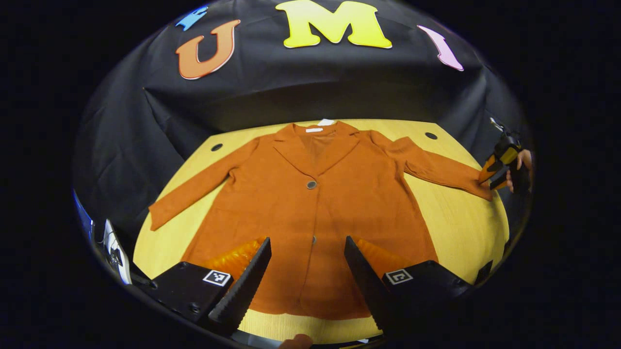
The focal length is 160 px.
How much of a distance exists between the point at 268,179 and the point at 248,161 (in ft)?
0.382

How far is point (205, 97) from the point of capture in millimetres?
426

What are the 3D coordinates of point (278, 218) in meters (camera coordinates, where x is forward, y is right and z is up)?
(0.265, -0.054, -0.082)

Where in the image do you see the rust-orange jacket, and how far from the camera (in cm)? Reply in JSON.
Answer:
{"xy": [310, 213], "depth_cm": 26.4}

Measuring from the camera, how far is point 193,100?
1.394 ft

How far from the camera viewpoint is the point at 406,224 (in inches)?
8.69

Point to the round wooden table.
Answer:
(465, 228)

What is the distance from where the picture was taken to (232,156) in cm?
44.0

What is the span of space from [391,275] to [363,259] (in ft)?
0.112

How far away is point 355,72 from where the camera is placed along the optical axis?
36.7 centimetres

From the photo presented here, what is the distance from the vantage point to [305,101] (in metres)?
0.471

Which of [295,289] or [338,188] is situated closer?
[295,289]

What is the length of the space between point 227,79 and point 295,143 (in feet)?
1.227

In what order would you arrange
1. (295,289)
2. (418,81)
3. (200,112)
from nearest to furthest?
(295,289) < (418,81) < (200,112)

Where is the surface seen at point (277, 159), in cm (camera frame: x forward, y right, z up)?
(40.0, -8.1, 5.4)

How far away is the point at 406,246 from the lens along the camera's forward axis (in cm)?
19.2

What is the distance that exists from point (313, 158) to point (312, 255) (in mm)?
257

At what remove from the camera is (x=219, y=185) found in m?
0.362

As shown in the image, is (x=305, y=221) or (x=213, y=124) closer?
(x=305, y=221)
